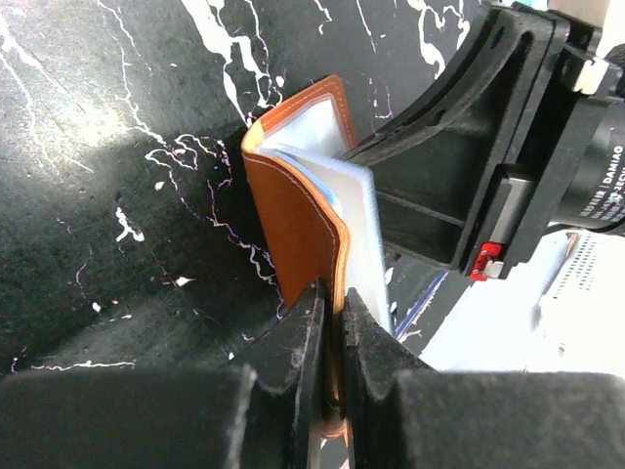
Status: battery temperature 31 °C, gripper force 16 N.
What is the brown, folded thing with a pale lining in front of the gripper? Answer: It looks like a small wallet or card holder.
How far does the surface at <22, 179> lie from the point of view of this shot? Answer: Around 13.4 cm.
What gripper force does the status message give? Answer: 16 N
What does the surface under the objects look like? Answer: It is a dark, marble-like surface with white veins.
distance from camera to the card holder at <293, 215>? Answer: Around 15.0 cm.
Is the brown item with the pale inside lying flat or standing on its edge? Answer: Standing on its edge
